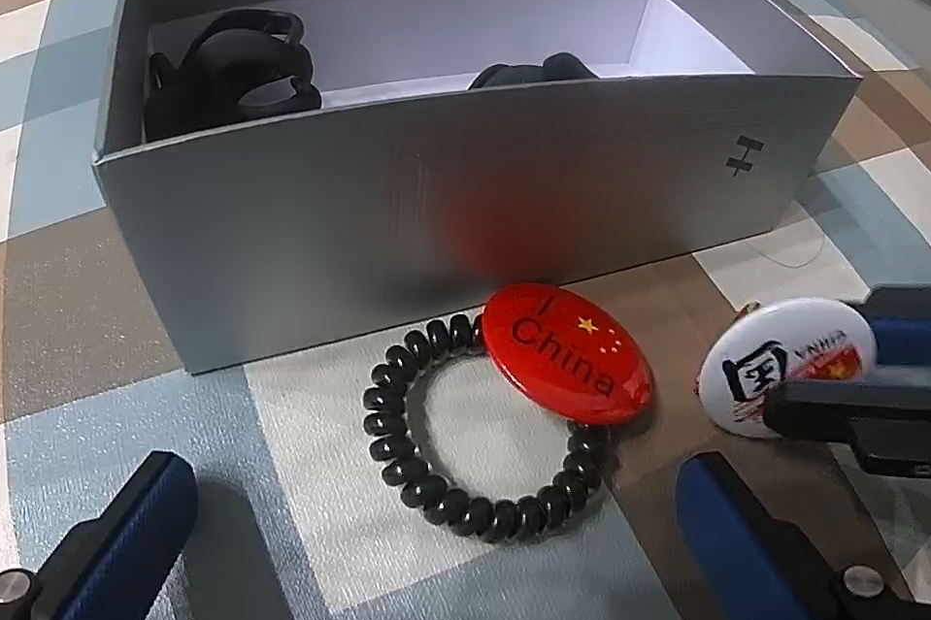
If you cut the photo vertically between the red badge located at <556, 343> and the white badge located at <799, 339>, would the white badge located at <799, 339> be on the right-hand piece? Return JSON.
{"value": "yes"}
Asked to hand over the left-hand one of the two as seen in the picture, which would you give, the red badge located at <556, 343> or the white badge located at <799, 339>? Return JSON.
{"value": "the red badge"}
